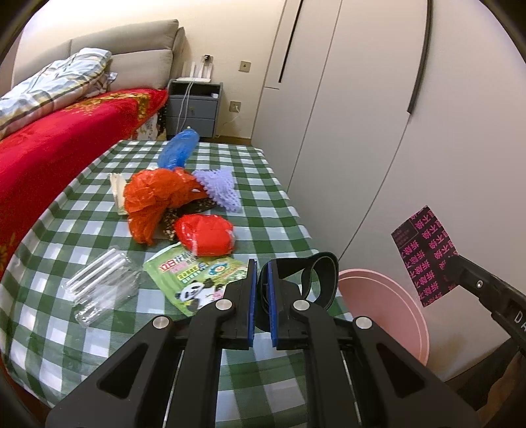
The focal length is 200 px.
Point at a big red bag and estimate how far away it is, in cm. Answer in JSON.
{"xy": [207, 235], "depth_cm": 24.4}
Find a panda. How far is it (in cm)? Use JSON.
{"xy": [201, 293], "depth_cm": 18.6}
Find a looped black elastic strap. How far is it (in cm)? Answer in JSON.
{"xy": [324, 263], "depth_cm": 12.8}
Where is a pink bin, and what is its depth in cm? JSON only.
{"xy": [371, 295], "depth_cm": 34.6}
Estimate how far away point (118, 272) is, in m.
0.19
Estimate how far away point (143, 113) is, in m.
0.70
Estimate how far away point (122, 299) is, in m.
0.17
